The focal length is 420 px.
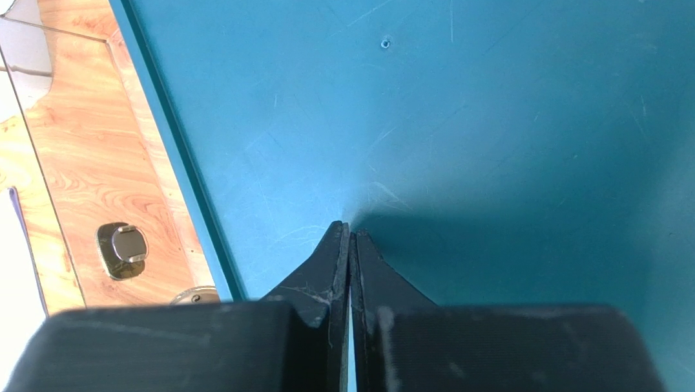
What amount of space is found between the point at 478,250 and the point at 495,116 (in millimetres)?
43

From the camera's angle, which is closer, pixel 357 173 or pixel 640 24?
pixel 640 24

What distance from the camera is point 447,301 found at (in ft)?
0.468

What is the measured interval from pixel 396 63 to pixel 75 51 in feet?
1.606

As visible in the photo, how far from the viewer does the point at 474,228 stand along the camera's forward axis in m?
0.135

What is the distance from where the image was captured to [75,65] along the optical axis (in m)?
0.485

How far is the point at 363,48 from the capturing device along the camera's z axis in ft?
0.482

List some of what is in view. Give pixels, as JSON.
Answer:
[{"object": "gold-lidded jar", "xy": [121, 249]}]

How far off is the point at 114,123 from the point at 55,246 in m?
0.204

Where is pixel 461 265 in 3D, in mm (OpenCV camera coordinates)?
(38, 23, 139)

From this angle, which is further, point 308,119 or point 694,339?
point 308,119

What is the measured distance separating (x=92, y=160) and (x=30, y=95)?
0.143 meters

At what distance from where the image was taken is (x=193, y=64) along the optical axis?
0.612 ft

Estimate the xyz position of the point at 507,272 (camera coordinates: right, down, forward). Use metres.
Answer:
(0.051, 0.024, 0.131)

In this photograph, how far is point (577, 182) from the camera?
11.9cm

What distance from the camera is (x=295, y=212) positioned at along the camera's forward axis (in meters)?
0.169

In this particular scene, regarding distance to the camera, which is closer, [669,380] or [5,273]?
[669,380]

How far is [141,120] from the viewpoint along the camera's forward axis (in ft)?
1.441
